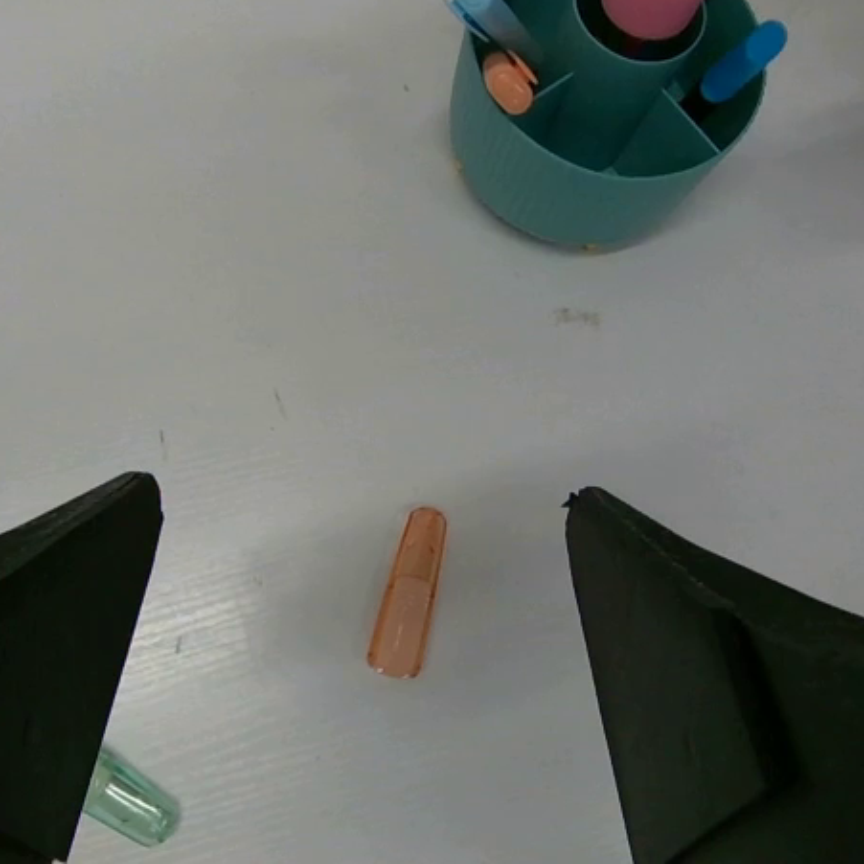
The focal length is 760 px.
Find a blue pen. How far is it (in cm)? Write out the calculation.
Pixel: (730, 73)
Opposite edges: (686, 112), (785, 27)
Apparent span = √((785 − 686)² + (112 − 27)²) = 130 px
Real span ≈ 5.8 cm
Depth = focal length × real span ÷ apparent span = 760 × 5.8 ÷ 130 = 33.9 cm
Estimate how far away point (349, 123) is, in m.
0.445
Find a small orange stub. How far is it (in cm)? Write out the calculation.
Pixel: (403, 623)
Opposite edges: (391, 674), (433, 509)
Apparent span = √((433 − 391)² + (674 − 509)²) = 170 px
Real span ≈ 8.4 cm
Depth = focal length × real span ÷ apparent span = 760 × 8.4 ÷ 170 = 37.6 cm
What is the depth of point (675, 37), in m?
0.333
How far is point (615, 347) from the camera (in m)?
0.427
